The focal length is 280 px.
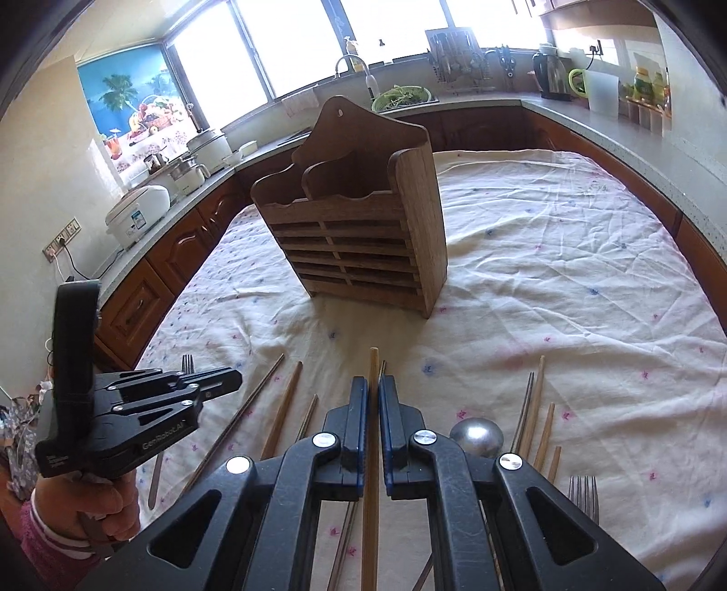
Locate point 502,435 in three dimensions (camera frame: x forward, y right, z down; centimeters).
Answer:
(15.1, 8.5, 7.8)

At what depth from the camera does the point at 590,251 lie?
22.3cm

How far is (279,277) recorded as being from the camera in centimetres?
35.0

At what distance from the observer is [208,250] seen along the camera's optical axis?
1110 millimetres

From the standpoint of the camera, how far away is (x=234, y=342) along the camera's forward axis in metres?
0.289

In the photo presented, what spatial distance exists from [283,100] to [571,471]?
6.598 ft

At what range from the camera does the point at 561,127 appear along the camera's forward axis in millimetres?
520

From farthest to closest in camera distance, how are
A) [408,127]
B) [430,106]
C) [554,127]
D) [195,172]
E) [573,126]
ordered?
[195,172] → [430,106] → [554,127] → [573,126] → [408,127]

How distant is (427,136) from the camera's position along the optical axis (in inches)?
6.89

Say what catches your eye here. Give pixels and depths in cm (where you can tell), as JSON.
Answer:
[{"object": "wooden utensil holder", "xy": [364, 237], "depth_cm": 20.0}, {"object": "wooden chopstick", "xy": [374, 364]}]

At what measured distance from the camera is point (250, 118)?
1.478 m

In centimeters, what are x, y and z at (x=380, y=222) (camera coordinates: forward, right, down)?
(18.5, 0.8, -6.1)

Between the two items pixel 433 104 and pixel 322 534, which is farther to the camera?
pixel 433 104

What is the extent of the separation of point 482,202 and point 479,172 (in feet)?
0.346

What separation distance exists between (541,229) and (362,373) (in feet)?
0.829

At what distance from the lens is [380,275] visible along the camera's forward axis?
226mm

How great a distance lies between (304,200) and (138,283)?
0.987m

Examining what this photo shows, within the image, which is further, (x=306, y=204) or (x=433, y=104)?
(x=433, y=104)
